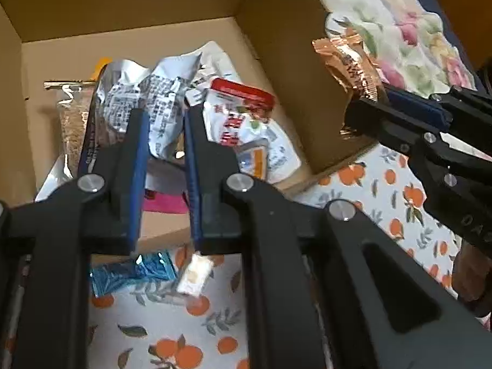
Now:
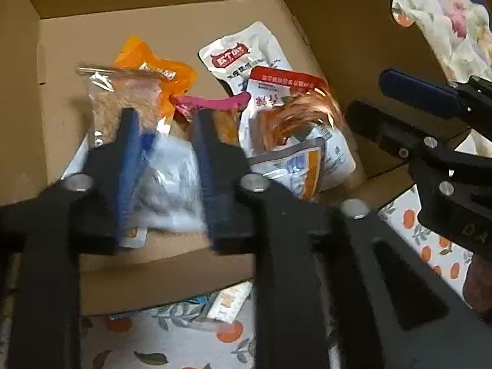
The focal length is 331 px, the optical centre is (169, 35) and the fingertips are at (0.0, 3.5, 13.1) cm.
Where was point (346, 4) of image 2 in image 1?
[287, 24]
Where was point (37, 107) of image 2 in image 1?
[24, 119]
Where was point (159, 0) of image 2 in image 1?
[126, 24]
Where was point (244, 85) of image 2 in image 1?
[203, 96]
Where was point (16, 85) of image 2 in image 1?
[8, 100]
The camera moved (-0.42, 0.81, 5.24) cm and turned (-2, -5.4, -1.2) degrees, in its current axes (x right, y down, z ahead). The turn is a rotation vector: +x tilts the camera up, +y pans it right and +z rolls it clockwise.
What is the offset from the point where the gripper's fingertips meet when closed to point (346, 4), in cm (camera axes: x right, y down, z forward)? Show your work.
In image 1: (287, 24)
Lens distortion: too large to triangulate
Depth ≈ 27.5 cm
Right of the camera ≈ 16.4 cm
Down from the camera ≈ -2.9 cm
Offset = (right, down, depth) - fingertips = (16.4, -2.9, 27.5) - (0.0, 3.5, 13.1) = (16.4, -6.4, 14.4) cm
Is that point where the fingertips would close? no
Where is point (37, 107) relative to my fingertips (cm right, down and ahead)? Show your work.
In image 1: (24, 119)
Lens distortion: too large to triangulate
Depth ≈ 24.5 cm
Right of the camera ≈ -10.5 cm
Down from the camera ≈ 5.7 cm
Offset = (right, down, depth) - fingertips = (-10.5, 5.7, 24.5) - (0.0, 3.5, 13.1) = (-10.5, 2.2, 11.4) cm
Is that point where the fingertips would close? no
